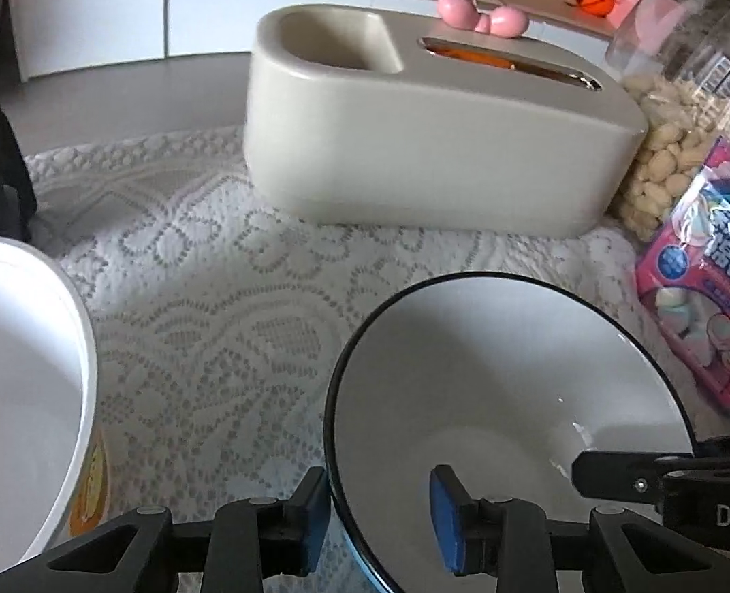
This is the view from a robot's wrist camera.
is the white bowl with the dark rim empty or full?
it looks empty
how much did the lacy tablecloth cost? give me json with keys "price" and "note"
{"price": null, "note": "can't tell the price of the tablecloth from the photo"}
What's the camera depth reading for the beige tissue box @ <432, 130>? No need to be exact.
25 centimeters
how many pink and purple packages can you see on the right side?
there's one pink and purple package on the right.
